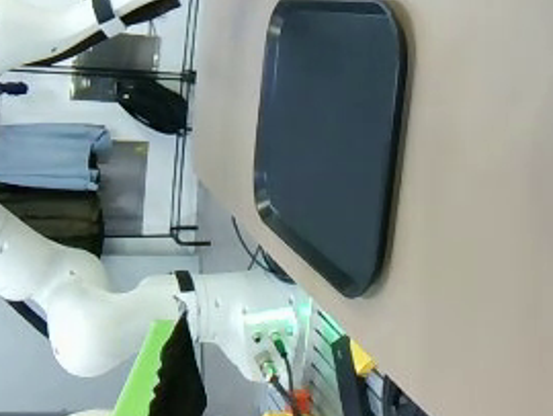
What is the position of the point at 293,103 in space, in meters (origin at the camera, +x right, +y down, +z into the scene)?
(0.018, -0.114, 0.810)

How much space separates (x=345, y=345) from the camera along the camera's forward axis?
1.004 meters

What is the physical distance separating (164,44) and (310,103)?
146.77 inches

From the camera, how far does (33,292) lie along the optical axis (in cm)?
105.4

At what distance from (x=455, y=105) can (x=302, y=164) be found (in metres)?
0.288

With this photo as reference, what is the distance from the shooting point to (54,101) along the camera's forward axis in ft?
14.087

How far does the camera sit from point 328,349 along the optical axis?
106.7 centimetres

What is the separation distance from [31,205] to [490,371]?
4.051 meters

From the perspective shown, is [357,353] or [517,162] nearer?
[517,162]

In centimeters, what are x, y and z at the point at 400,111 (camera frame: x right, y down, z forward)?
(9.9, -7.7, 58.8)

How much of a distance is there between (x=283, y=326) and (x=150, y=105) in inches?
127.04

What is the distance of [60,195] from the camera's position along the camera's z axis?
428.9 centimetres

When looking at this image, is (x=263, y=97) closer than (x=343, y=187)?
No

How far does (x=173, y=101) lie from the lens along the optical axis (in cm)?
426.2

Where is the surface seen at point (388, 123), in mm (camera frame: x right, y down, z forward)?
(90, -67, 592)

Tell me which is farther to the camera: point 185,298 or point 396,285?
point 185,298

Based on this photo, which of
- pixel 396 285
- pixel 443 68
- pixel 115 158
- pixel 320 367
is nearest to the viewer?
pixel 443 68

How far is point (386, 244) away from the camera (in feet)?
2.014

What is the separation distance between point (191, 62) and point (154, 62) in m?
0.225

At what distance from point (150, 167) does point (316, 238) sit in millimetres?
3940

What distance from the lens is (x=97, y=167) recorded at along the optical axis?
4422mm

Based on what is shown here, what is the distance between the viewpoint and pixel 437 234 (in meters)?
0.544

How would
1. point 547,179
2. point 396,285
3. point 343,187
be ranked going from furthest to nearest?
point 343,187
point 396,285
point 547,179
